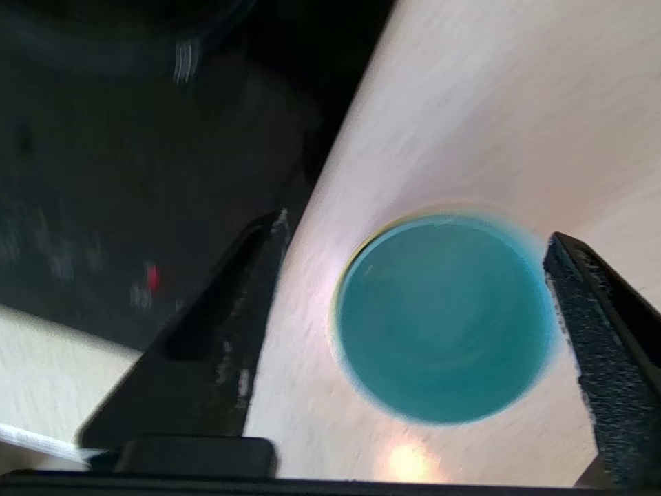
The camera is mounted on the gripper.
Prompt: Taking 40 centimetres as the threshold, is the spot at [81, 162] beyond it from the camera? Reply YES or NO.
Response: NO

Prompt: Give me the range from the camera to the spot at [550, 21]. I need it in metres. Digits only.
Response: 0.243

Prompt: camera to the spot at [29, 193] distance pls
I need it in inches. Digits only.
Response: 10.5

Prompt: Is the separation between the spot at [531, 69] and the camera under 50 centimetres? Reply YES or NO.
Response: YES

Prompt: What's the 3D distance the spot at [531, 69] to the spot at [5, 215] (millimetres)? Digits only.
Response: 311

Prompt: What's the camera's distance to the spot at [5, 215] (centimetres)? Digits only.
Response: 27.1

